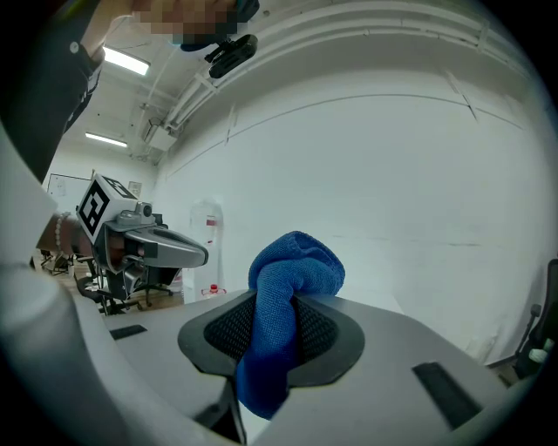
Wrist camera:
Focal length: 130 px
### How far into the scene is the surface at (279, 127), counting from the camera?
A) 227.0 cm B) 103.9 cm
B) 103.9 cm

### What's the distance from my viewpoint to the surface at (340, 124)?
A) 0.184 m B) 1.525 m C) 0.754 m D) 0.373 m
C) 0.754 m

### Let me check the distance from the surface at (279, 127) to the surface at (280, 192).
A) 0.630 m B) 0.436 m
A) 0.630 m

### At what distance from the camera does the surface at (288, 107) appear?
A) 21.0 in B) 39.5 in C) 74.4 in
B) 39.5 in

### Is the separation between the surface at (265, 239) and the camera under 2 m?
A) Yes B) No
A) Yes

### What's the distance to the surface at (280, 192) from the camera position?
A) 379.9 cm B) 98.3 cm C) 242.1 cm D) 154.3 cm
B) 98.3 cm

